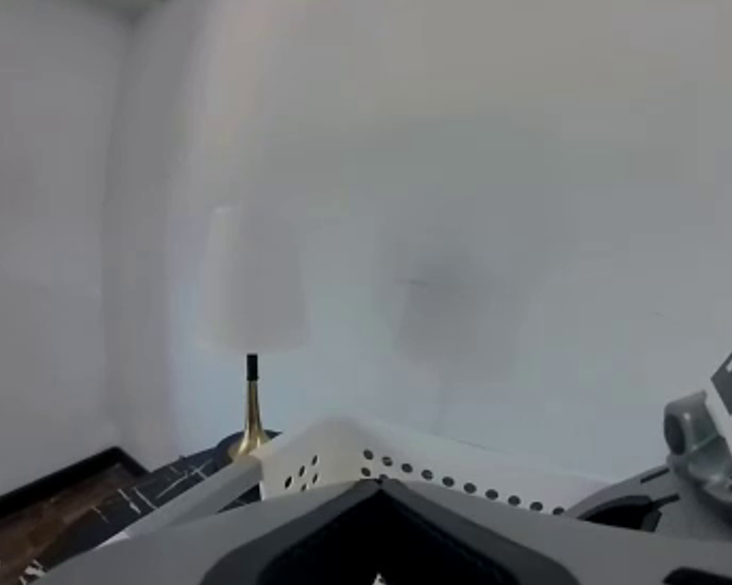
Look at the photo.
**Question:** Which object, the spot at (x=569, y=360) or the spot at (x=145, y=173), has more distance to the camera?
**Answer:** spot at (x=145, y=173)

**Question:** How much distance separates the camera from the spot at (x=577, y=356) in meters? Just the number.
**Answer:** 0.479

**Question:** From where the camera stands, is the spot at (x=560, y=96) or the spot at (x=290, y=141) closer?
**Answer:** spot at (x=560, y=96)

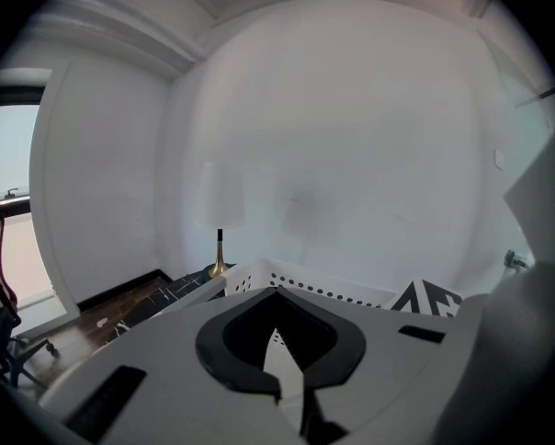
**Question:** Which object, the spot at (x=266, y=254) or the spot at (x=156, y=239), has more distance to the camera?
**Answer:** spot at (x=156, y=239)

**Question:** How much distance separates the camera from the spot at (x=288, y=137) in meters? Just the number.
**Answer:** 0.525

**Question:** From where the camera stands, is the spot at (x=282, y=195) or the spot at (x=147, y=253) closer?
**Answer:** spot at (x=282, y=195)

